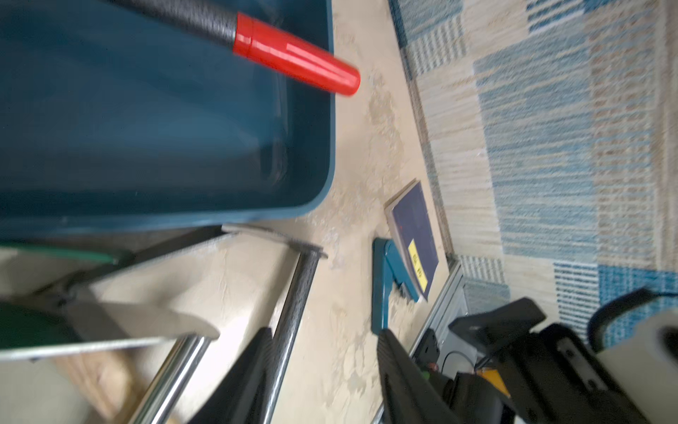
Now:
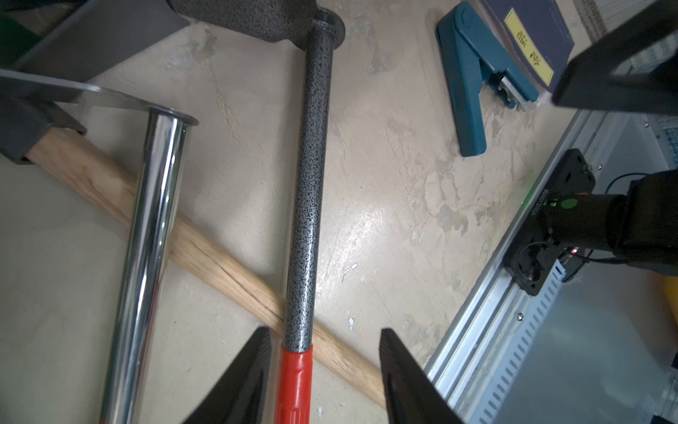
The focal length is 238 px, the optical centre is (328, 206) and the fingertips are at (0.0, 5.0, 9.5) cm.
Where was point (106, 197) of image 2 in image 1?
[106, 392]
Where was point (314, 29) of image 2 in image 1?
[309, 255]
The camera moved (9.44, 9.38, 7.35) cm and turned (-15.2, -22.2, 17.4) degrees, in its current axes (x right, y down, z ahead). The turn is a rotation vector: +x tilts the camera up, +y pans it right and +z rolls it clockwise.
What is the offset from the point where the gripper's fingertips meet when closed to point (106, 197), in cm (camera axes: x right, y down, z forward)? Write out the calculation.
Same point in image 1: (106, 392)
Lens distortion: small
With the camera's turn undone = (106, 392) rotated by (15.2, 22.2, -17.4) degrees = (290, 312)
Disparity in x = 290 - 106 = 184 px
Pixels from centre = 290 - 328 = -38 px
Depth = (focal length * move right - pixels from centre * move ahead) / disparity = (238 * 9.44 - (-38) * 7.35) / 184 = (2246.72 - (-279.3)) / 184 = 2526.02 / 184 = 13.7 cm
Right of the camera = (x - centre x) * depth / focal length = (106 - 328) * 13.7 / 238 = -12.8 cm
Down from the camera = (y - centre y) * depth / focal length = (197 - 206) * 13.7 / 238 = -0.5 cm
From the fingertips = (right, down, depth) - fingertips = (-12.8, -0.5, 13.7) - (0.0, 5.0, 9.5) = (-12.8, -5.5, 4.2) cm
Between the fingers? no
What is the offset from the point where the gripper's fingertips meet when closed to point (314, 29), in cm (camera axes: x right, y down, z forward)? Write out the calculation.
Same point in image 1: (309, 255)
Lens distortion: small, but non-square pixels can throw off triangulation
Depth ~ 18.4 cm
Right of the camera ~ -1.0 cm
Down from the camera ~ -12.8 cm
From the fingertips = (right, down, depth) - fingertips = (-1.0, -12.8, 18.4) - (0.0, 5.0, 9.5) = (-1.0, -17.8, 8.9) cm
Between the fingers? no
